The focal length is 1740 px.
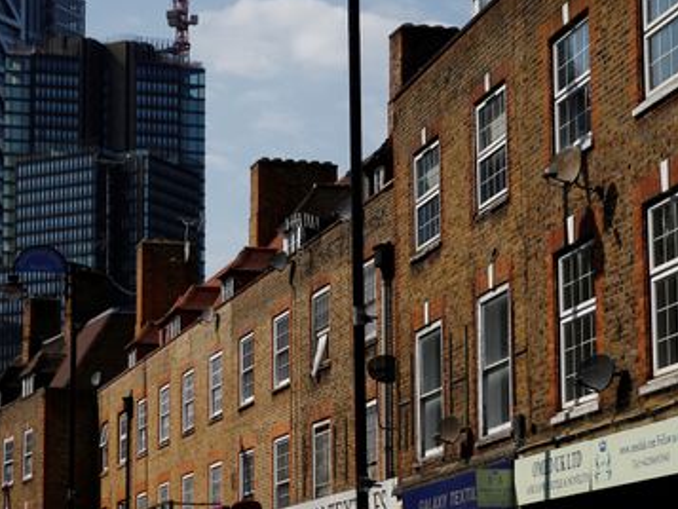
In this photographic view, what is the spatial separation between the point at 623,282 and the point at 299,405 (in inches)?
566

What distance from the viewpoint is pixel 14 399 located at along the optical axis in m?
59.9

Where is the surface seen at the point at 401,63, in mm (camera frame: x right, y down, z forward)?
(1037, -3164, 29147)

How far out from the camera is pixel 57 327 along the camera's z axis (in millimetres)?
64111

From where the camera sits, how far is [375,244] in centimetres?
3007

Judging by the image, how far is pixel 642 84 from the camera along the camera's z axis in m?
20.4

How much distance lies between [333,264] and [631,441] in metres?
13.8

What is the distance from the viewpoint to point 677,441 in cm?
1822

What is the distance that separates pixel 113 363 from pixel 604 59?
36.3m

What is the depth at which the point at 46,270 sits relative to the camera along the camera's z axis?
43.7m

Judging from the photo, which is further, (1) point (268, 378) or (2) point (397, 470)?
(1) point (268, 378)

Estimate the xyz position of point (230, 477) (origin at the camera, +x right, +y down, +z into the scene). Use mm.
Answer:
(-2391, 4928, 38174)

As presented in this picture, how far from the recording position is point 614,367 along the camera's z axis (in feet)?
65.8

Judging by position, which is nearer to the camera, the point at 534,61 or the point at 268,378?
the point at 534,61

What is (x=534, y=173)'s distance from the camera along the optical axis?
2308 cm

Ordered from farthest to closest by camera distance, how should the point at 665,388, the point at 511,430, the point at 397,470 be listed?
the point at 397,470, the point at 511,430, the point at 665,388

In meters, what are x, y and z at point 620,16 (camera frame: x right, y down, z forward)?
(3.35, -2.83, 21.01)

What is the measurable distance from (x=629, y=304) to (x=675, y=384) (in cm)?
151

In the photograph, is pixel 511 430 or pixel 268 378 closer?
pixel 511 430

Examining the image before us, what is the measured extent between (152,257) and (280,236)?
1150 centimetres

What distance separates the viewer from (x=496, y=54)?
80.7 ft

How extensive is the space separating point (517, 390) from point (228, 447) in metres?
16.2

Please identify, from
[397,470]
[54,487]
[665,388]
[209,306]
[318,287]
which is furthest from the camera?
[54,487]
